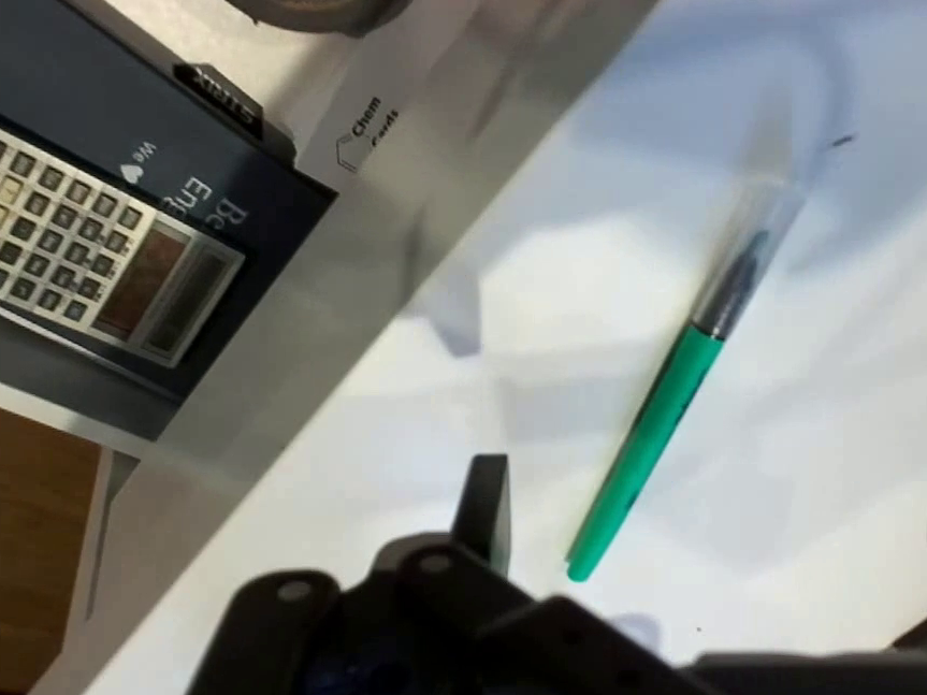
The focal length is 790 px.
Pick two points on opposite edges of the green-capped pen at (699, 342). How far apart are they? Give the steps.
Real size ≈ 13.4 cm
Endpoints: (573, 579), (785, 183)
Size in pixels = √((785 − 573)² + (579 − 183)²) = 449 px
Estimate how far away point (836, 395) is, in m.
0.257
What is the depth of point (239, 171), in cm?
36.3
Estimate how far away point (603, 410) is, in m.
0.225
